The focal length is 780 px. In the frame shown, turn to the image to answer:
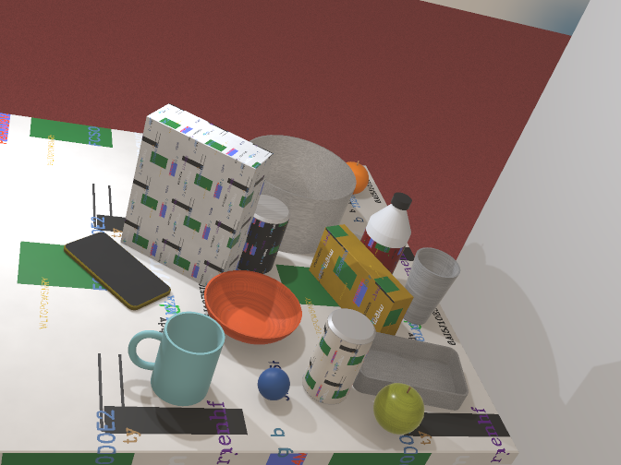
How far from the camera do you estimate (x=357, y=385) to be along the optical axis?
108.4cm

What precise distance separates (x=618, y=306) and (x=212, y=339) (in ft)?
2.587

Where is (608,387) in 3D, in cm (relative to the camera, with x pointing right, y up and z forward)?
(53.4, -27.9, 139.6)

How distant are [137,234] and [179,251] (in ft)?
0.242

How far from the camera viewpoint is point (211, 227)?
1116mm

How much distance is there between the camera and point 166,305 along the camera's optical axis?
111.0 cm

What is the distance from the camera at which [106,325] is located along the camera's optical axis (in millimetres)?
1043

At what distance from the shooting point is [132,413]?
936mm

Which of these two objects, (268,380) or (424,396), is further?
(424,396)

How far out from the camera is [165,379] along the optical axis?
0.950 m

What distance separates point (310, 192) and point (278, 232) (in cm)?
27.4

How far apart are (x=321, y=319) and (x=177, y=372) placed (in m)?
0.311

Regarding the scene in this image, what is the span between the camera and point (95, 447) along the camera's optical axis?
0.883m

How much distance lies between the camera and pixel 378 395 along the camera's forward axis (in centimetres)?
103.3

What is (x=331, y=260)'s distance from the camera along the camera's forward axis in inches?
48.54

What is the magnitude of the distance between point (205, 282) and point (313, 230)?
0.219 m

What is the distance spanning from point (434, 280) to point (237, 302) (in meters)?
0.302

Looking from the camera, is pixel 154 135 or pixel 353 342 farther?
pixel 154 135

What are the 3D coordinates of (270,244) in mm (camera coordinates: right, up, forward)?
(-62, -19, 1195)

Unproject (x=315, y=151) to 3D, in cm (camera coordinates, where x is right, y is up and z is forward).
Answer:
(0.9, 14.7, 140.9)
